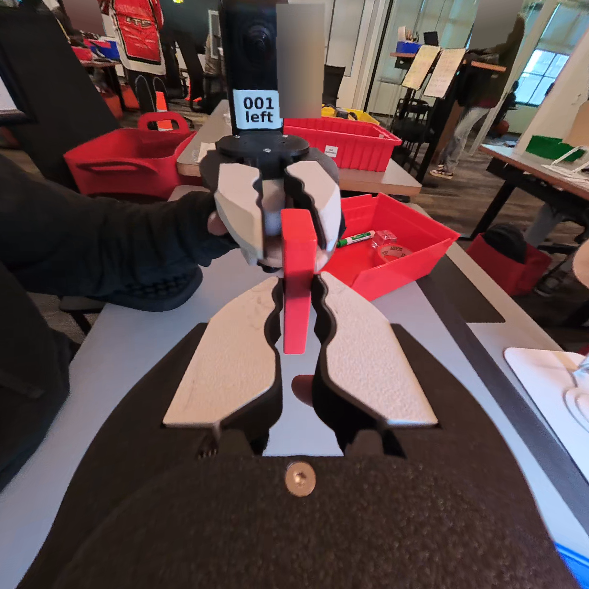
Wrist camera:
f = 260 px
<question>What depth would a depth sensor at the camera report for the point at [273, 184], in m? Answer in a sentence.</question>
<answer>The distance from the camera to the point at [273, 184] is 0.205 m.</answer>
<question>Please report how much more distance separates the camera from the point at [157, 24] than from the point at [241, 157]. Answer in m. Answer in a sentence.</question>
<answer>Along the optical axis, the point at [157, 24] is offset behind the point at [241, 157] by 1.532 m.</answer>
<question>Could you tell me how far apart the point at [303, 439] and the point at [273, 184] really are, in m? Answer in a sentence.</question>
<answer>The real-world distance between the point at [303, 439] and the point at [273, 184] is approximately 0.267 m.</answer>
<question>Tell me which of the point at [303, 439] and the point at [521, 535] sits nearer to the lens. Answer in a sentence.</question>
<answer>The point at [303, 439] and the point at [521, 535] differ in depth, and the closer of them is the point at [521, 535].</answer>
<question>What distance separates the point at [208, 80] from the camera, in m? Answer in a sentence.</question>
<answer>Seen from the camera, the point at [208, 80] lies at a depth of 2.728 m.</answer>
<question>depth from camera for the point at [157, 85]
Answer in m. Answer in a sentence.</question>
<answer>The camera is separated from the point at [157, 85] by 2.027 m.</answer>
